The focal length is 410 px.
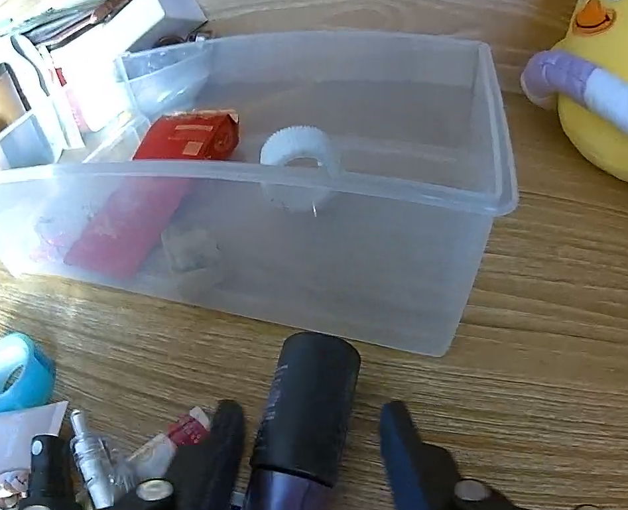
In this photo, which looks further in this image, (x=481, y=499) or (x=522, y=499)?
(x=522, y=499)

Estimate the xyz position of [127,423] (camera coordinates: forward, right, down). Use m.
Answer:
(0.134, -0.071, 0.062)

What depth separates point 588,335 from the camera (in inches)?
5.50

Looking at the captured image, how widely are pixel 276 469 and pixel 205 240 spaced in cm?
7.7

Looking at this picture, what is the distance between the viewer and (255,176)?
0.106m

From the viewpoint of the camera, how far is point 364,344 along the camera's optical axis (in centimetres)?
15.1

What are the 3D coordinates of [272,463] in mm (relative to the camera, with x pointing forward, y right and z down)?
(96, -11, 54)

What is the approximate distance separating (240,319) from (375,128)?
0.152 m

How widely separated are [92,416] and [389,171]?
19.5cm

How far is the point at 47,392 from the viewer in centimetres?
14.3

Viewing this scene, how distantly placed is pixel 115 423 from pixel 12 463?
0.149 feet

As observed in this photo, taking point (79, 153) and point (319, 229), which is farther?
point (79, 153)

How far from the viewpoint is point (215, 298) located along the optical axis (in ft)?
0.533

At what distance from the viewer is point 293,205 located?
4.33 inches

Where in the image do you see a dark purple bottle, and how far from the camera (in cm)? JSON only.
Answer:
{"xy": [297, 469], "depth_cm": 9.5}

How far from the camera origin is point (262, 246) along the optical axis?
12.8 centimetres

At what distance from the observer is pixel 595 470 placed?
10.1 centimetres

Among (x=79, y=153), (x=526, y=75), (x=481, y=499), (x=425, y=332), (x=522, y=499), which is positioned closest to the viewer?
(x=481, y=499)

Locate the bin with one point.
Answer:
(489, 151)
